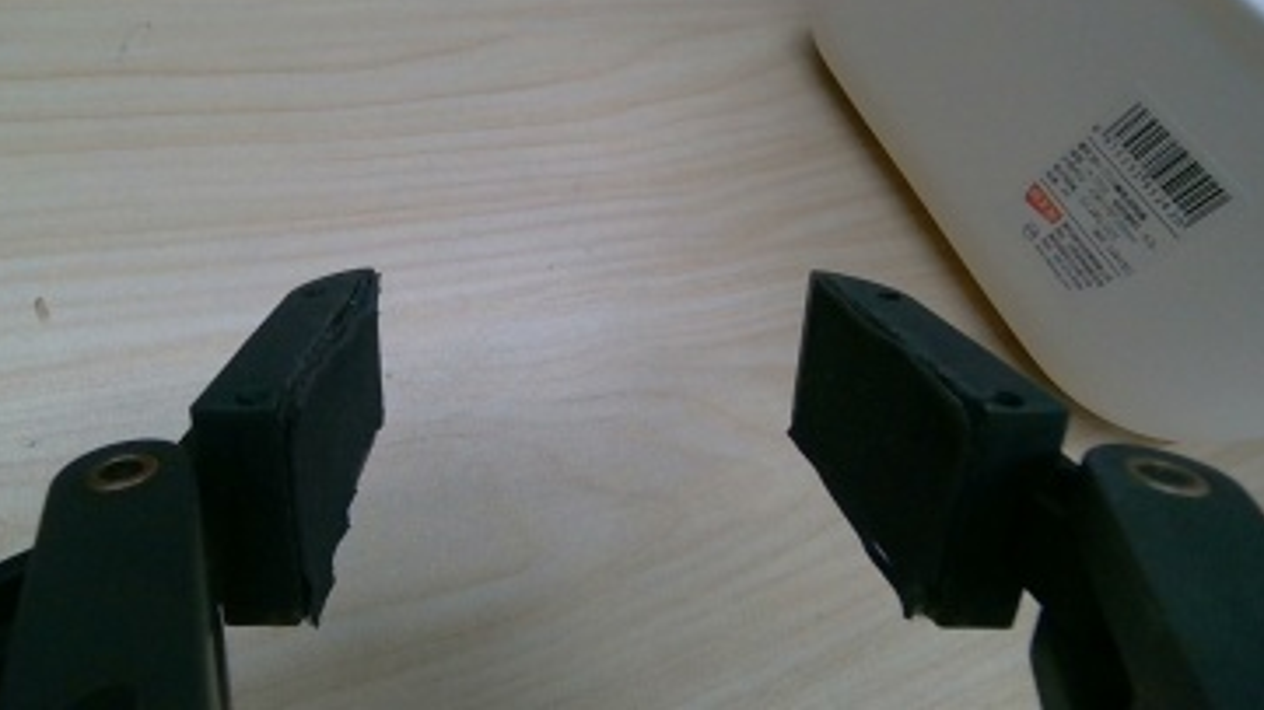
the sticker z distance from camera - 14.9 cm
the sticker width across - 3.4 cm
